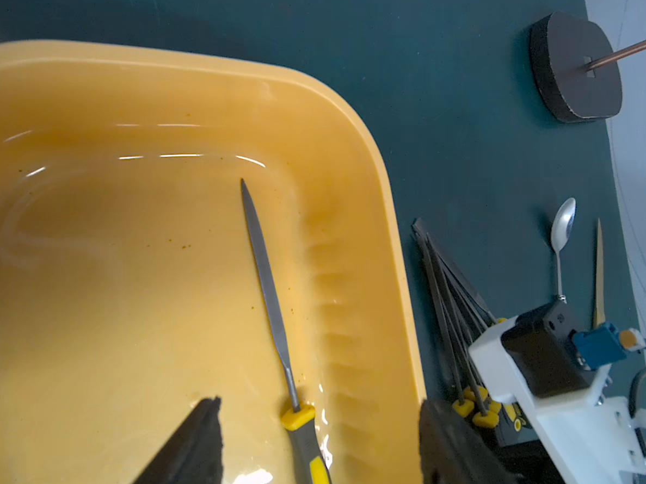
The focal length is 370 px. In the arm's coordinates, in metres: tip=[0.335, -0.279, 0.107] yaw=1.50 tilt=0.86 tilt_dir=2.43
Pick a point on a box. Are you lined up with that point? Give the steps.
Box: at (147, 63)
Where the gripper would land, going straight down: (212, 363)
Error right in the picture ~ -0.045 m
Error up in the picture ~ 0.098 m
Picture right, in the arm's axes = (cos(yaw), sin(yaw)) = (cos(1.50), sin(1.50)) = (0.071, 0.997)
Picture up, in the arm's axes = (-sin(yaw), cos(yaw)) = (-0.997, 0.071)
Move = error right * picture right + error up * picture up = -0.045 * (0.071, 0.997) + 0.098 * (-0.997, 0.071) = (-0.101, -0.038) m
Goal = tip + move = (0.335, -0.279) + (-0.101, -0.038) = (0.234, -0.317) m
Length of the move = sqrt((-0.101)**2 + (-0.038)**2) = 0.108 m
Lined up (within 0.02 m)? 0.108 >= 0.02, so no
